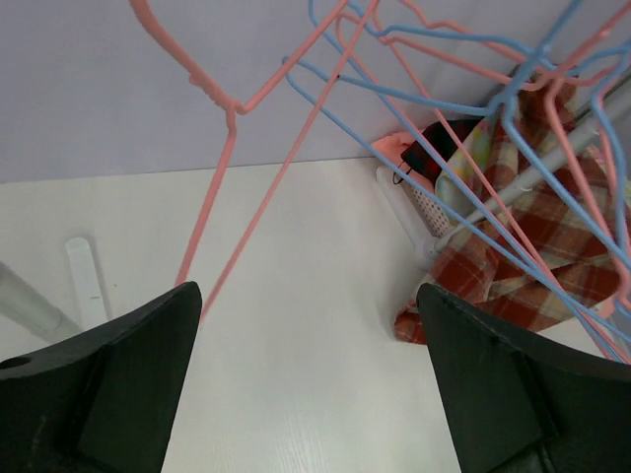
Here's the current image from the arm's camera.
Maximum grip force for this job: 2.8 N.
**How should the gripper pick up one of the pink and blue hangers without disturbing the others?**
Grip a single exposed section and lift slowly, working it free of any others it is tangled with.

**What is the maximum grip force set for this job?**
The maximum grip force is set to 2.8 N.

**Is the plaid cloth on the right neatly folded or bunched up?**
The plaid cloth is bunched up.

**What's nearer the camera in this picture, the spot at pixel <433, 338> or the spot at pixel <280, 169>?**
the spot at pixel <433, 338>

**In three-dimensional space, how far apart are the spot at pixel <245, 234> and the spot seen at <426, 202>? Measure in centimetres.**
about 31.7 centimeters

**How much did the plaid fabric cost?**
Can't tell from the photo.

